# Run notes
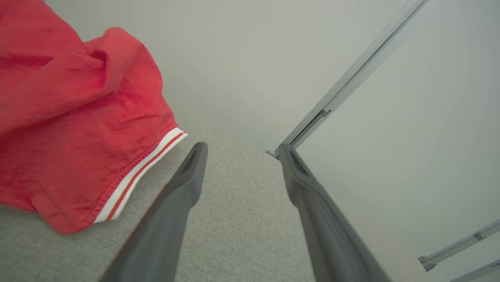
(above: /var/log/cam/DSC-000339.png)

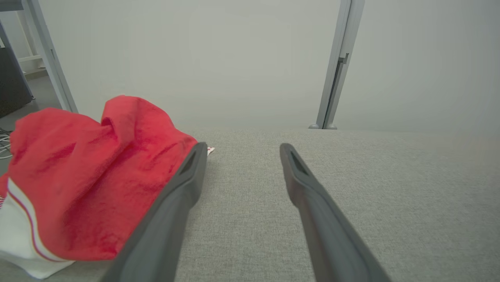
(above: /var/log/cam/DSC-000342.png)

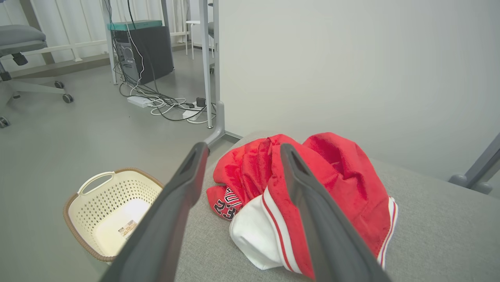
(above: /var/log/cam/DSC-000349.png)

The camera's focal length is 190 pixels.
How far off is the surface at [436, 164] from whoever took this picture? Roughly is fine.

about 600 mm

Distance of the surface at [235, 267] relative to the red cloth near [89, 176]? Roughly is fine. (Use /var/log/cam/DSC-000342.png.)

about 151 mm

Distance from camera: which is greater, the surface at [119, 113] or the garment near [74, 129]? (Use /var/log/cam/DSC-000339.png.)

the surface at [119, 113]

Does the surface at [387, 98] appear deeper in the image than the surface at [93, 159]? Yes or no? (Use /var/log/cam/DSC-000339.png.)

yes

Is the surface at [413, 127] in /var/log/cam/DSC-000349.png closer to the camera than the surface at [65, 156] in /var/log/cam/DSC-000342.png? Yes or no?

no

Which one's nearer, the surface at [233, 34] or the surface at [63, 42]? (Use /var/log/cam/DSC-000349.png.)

the surface at [233, 34]

